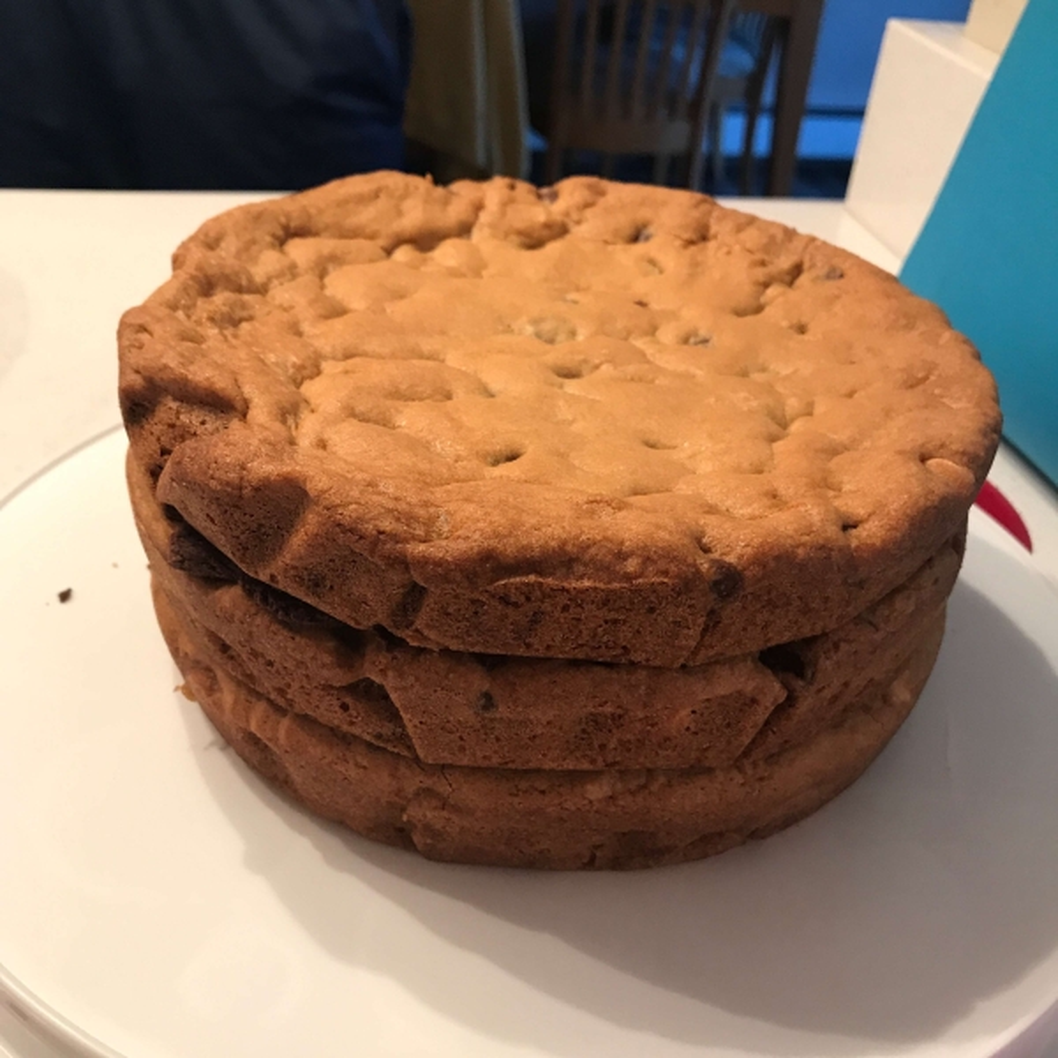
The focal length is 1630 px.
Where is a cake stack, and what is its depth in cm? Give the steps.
Position in the image: (551, 512)
Edges: (134, 455), (960, 561)
Size in the image = sqrt((960 - 134)^2 + (561 - 455)^2) = 833 px
Real size ≈ 20.5 cm
Depth = focal length * real size / size in the image = 1630 * 20.5 / 833 = 40.1 cm
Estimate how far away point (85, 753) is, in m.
0.411
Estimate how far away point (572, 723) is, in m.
0.385
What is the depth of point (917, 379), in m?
0.451
